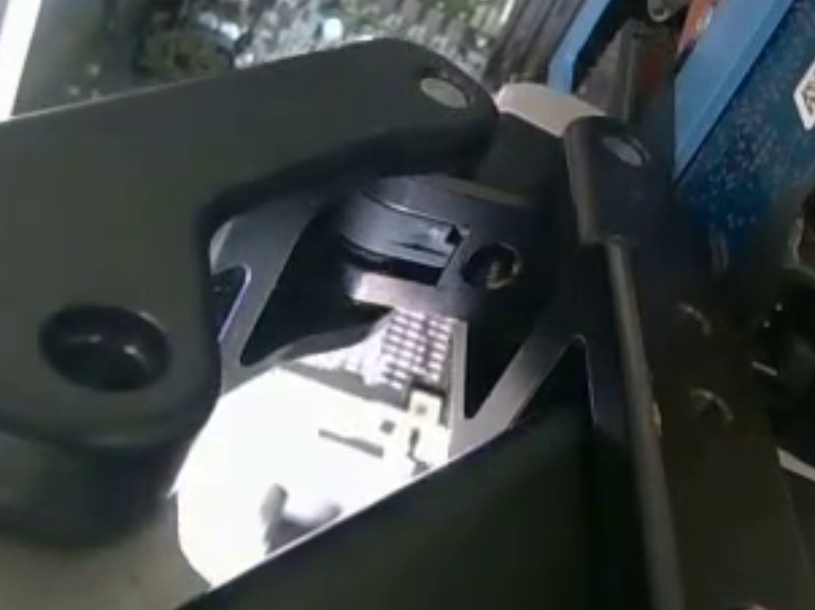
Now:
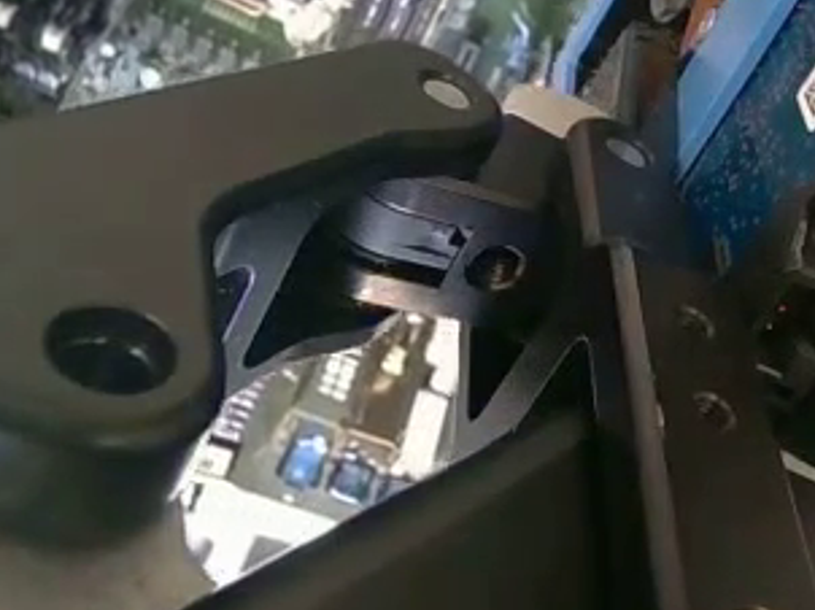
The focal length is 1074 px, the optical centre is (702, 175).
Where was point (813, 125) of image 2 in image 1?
moved
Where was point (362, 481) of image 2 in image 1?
hidden
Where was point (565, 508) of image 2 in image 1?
on the gripper
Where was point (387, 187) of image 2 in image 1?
on the gripper
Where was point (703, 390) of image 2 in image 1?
on the gripper
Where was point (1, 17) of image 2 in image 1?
out of view
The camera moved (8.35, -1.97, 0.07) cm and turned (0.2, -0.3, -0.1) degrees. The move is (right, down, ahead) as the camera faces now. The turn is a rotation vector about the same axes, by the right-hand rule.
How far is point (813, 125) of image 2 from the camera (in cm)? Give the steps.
Match in image 1: it moved, so can't triangulate
Depth ~ 11.1 cm
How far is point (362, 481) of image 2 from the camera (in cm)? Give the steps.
Match in image 1: hidden, so can't triangulate
Depth ~ 42.3 cm
